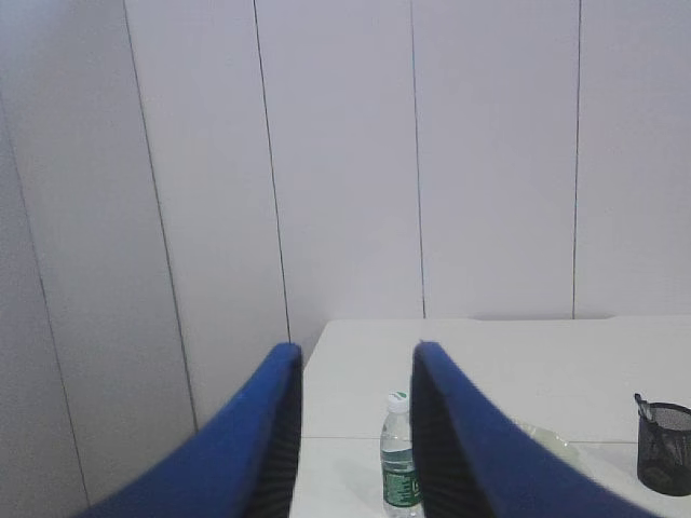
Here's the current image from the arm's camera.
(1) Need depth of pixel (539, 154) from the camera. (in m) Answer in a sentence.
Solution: Seen from the camera, pixel (539, 154) lies at a depth of 1.35 m.
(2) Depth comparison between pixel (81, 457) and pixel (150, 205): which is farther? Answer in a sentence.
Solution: Comparing how far pixel (81, 457) and pixel (150, 205) are from the camera, the farther is pixel (150, 205).
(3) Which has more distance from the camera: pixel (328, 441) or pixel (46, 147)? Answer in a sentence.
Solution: Of pixel (46, 147) and pixel (328, 441), the one sitting further away is pixel (46, 147).
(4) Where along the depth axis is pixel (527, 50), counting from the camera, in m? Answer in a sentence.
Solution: Along the camera's viewing axis, pixel (527, 50) is 1.30 m out.
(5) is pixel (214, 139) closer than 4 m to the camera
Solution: Yes.
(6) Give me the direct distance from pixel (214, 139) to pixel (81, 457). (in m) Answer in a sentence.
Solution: A string stretched from pixel (214, 139) to pixel (81, 457) would measure 0.86 m.
